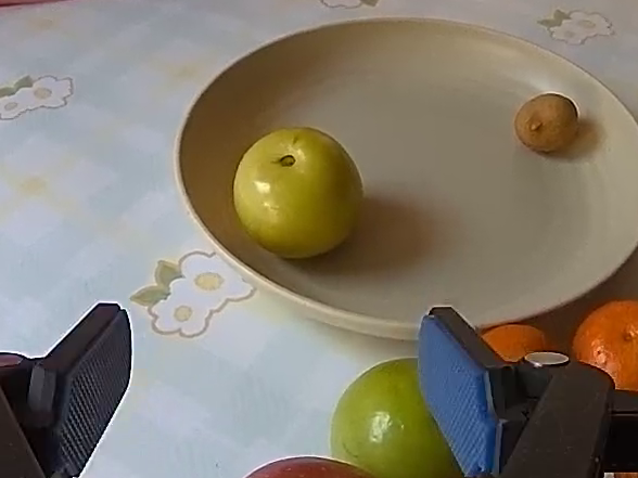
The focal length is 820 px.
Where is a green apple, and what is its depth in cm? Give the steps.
Pixel: (298, 192)
Opposite edges: (297, 128), (297, 260)
Span in the image = 260 − 128 = 132 px
Physical span ≈ 4.7 cm
Depth = focal length × physical span / span in the image = 820 × 4.7 / 132 = 29.2 cm
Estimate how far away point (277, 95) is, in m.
0.376
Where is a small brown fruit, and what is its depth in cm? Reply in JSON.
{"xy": [548, 121], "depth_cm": 33.5}
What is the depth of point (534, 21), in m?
0.452
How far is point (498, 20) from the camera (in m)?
0.453
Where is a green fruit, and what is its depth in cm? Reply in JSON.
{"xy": [385, 428], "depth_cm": 20.4}
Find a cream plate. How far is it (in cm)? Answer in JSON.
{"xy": [450, 179], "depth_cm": 33.8}
